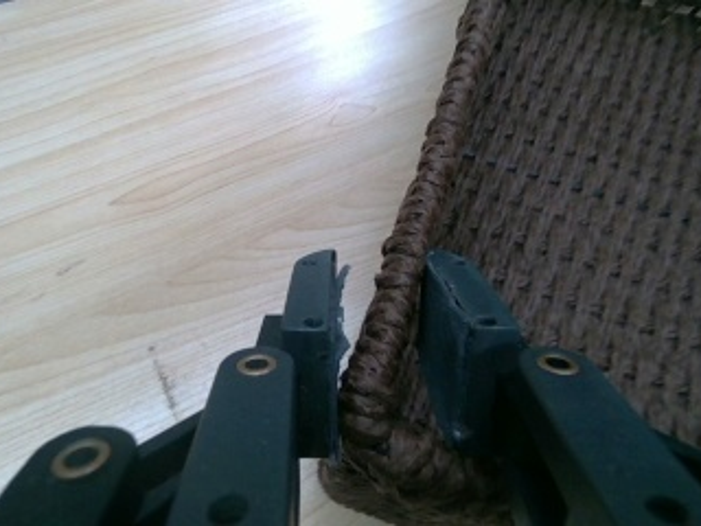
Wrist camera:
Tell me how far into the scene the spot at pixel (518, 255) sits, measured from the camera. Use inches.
Depth: 9.1in.
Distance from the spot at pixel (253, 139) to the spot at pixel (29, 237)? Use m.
My estimate is 0.121m.
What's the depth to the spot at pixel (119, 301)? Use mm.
Around 207mm.
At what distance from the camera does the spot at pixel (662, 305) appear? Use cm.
Maybe 22.7cm.
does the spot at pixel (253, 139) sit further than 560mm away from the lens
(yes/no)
no
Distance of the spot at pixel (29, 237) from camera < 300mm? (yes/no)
yes
